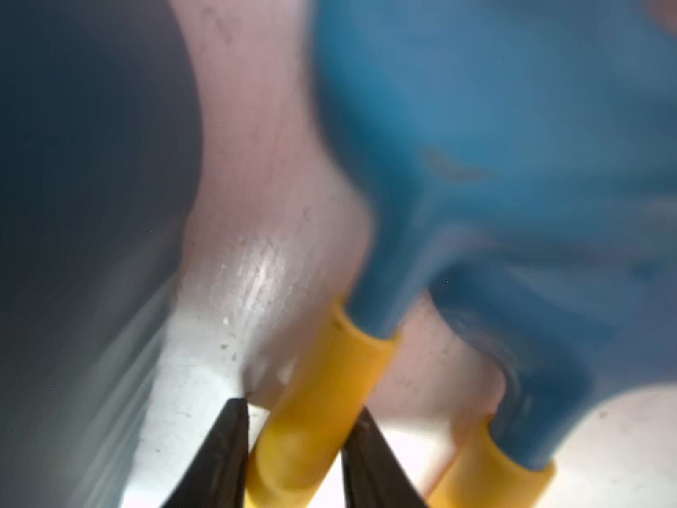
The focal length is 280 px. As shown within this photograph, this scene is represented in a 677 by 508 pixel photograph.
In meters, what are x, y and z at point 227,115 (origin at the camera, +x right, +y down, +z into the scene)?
(-0.026, -0.030, 0.063)

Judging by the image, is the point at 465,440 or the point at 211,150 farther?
the point at 465,440

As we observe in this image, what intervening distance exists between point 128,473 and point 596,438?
184 millimetres

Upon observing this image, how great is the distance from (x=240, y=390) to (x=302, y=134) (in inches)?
3.25

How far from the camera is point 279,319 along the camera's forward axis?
0.278 feet

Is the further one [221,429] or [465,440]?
[465,440]

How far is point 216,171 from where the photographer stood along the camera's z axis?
6.8 centimetres

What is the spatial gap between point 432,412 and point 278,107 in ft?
0.31

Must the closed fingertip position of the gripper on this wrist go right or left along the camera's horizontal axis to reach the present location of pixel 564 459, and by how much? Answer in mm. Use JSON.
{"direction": "right", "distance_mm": 82}

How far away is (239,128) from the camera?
64 millimetres

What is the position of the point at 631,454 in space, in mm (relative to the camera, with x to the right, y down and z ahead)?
(86, 56, 97)

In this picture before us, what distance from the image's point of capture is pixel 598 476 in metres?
0.10

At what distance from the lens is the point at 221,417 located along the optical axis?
80 millimetres

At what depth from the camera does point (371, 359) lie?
2.45 inches

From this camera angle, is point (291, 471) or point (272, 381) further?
point (272, 381)

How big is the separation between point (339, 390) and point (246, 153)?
56 mm

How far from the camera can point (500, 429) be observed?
79 millimetres

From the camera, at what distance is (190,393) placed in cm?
10.0

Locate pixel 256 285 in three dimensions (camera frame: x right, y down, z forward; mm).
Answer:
(-24, 9, 81)

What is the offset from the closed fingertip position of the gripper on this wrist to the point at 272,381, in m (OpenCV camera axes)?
(-0.011, -0.010, 0.000)

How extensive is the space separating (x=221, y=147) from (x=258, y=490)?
85 millimetres

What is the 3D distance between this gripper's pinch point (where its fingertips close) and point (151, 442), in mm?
76

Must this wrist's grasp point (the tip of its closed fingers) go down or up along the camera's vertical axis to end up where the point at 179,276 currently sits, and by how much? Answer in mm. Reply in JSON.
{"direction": "up", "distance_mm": 44}

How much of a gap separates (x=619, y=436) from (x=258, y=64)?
13.6cm

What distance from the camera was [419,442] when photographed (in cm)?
10.2
